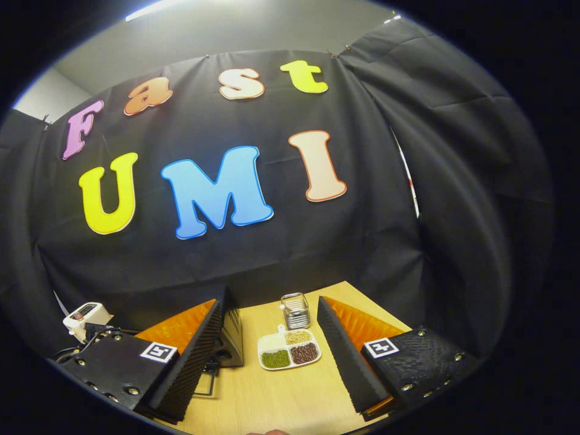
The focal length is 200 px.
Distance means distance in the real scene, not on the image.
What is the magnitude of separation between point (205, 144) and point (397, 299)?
3.892ft

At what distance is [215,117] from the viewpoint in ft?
2.081

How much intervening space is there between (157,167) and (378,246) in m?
0.981

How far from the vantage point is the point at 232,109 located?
0.653m

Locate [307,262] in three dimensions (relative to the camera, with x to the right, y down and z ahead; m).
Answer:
(0.072, 0.203, 0.757)

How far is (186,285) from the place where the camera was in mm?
636

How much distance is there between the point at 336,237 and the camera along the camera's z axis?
780 millimetres

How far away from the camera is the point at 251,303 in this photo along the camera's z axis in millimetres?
707

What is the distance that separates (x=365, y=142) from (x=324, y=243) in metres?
0.538

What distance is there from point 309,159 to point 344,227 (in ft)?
1.116

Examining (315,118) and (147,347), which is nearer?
(147,347)

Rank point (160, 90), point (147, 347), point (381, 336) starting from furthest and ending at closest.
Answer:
point (160, 90) → point (381, 336) → point (147, 347)

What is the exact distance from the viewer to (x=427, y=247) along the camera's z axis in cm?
76.0

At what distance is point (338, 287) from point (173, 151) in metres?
0.913

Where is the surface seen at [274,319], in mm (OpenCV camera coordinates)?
(-42, 403, 589)

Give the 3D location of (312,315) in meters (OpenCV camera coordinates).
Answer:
(0.089, 0.380, 0.588)

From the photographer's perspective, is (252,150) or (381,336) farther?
(252,150)

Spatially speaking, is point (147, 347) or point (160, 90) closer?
point (147, 347)

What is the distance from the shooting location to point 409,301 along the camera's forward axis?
0.803 metres

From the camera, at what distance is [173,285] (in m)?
0.616

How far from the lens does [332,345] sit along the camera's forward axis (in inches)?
3.86

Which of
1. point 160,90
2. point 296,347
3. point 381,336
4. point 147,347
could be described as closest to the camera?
point 147,347

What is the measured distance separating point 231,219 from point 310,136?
0.492 meters
